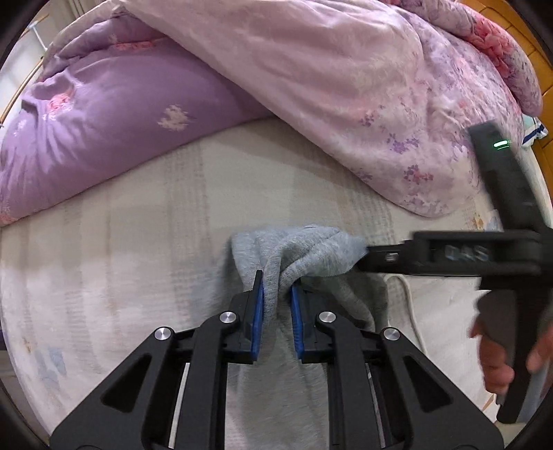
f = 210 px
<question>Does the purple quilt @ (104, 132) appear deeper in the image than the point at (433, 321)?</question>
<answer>no</answer>
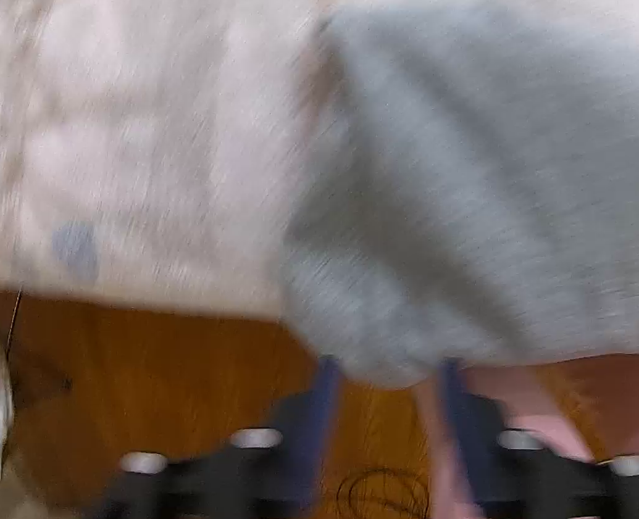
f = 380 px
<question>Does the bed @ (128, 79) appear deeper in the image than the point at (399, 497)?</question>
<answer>no</answer>
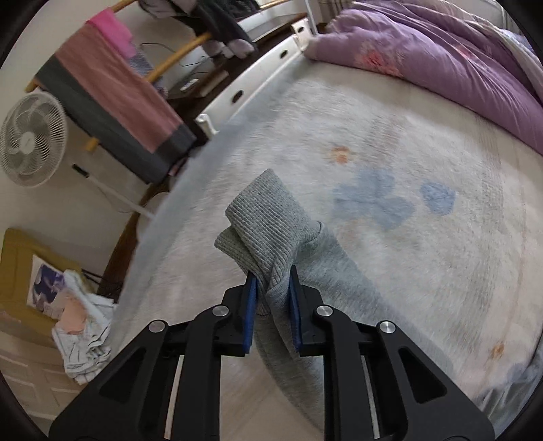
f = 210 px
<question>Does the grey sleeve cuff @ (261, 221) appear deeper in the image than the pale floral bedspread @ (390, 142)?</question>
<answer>no</answer>
